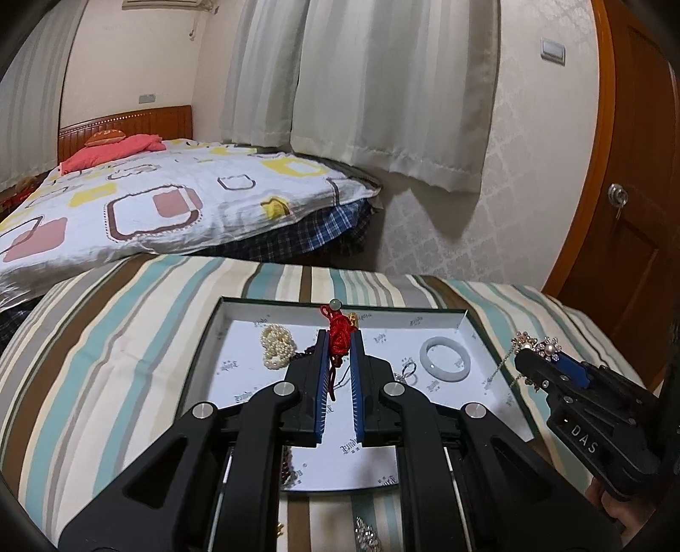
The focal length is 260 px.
Question: Quick one: point <331, 164> nearer the lens than point <311, 234>?
(A) Yes (B) No
Answer: B

Question: Which of the two, point <249, 361> or point <454, 116>, is further from the camera?
(A) point <454, 116> (B) point <249, 361>
Answer: A

Question: how far away is point <311, 234> from point <331, 164>
(A) 40.5 cm (B) 71.0 cm
Answer: A

Question: What's the depth of point <194, 251> in this frame?
(A) 52.9 cm (B) 83.3 cm (C) 33.6 cm
Answer: A

